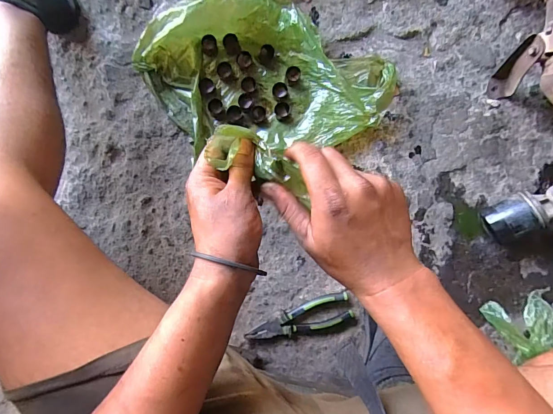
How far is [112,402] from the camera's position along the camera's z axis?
27.1 cm

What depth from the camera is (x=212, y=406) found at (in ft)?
1.14

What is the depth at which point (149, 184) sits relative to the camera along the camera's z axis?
0.64m

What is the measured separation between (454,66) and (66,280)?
701 mm

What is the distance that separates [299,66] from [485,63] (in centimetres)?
32.8

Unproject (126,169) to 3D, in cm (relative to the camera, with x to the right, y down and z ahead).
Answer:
(-27.6, -6.9, 63.8)

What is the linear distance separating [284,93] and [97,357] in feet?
1.66

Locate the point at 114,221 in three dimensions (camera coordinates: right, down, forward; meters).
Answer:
(-0.299, 0.027, 0.637)

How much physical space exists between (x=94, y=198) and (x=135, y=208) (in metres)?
0.08

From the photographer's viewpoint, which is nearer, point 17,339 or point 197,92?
point 17,339

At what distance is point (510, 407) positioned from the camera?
253mm

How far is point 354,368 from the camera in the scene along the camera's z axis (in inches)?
24.49

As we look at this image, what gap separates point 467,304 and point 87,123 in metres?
0.76

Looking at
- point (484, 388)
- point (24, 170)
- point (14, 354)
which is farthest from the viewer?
point (24, 170)

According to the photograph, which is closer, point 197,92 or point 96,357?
point 96,357

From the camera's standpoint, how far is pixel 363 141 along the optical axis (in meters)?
0.67

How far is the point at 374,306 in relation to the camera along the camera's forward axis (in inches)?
11.52

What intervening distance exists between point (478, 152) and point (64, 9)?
774 mm

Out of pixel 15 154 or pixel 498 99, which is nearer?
pixel 15 154

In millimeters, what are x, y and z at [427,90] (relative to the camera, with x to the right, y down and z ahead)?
(270, -210, 676)

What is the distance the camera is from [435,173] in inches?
26.32

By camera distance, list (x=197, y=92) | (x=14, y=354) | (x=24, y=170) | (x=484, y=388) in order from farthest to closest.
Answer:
(x=197, y=92) > (x=24, y=170) > (x=14, y=354) > (x=484, y=388)

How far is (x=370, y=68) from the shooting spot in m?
0.66
